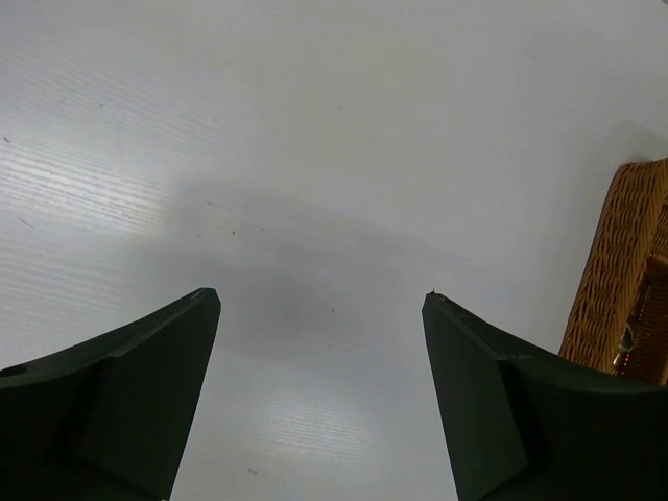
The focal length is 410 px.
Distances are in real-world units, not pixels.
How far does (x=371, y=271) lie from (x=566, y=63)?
0.32 metres

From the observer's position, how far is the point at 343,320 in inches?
14.81

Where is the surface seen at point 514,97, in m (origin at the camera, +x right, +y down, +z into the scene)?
(0.187, -0.163, 0.422)

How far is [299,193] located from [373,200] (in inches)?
2.77

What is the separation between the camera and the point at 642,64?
19.14 inches

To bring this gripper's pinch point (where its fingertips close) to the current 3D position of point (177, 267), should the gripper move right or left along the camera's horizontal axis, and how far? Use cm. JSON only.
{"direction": "left", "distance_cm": 11.7}

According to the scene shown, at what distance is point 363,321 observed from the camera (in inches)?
15.09

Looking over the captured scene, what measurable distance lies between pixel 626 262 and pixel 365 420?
1.064ft

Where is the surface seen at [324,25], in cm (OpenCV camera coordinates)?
(-0.8, -19.4, 34.5)

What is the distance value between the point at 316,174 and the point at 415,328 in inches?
7.00

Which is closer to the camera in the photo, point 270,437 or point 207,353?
point 207,353

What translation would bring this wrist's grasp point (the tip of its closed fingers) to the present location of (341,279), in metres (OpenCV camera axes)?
(0.013, 0.006, 0.222)

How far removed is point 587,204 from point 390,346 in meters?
0.29

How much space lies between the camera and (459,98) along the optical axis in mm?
399

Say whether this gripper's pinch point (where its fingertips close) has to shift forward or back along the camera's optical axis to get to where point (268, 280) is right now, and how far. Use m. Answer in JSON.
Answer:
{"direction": "forward", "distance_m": 0.198}

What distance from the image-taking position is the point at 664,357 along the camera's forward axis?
18.20 inches

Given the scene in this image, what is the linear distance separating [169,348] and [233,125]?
255 millimetres

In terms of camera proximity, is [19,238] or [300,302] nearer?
[19,238]

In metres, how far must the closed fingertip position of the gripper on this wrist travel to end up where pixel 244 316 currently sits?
0.21

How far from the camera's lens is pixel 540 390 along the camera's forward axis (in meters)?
0.07

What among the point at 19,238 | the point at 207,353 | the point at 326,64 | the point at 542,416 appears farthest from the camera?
the point at 326,64

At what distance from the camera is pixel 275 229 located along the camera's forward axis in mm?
346

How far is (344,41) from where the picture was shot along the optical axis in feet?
1.16

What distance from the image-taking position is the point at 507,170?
16.84 inches

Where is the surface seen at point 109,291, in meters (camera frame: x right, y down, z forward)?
(-0.169, 0.028, 0.306)

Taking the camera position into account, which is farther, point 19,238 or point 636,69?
point 636,69

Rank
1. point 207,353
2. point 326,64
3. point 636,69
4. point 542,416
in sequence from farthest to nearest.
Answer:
point 636,69, point 326,64, point 207,353, point 542,416
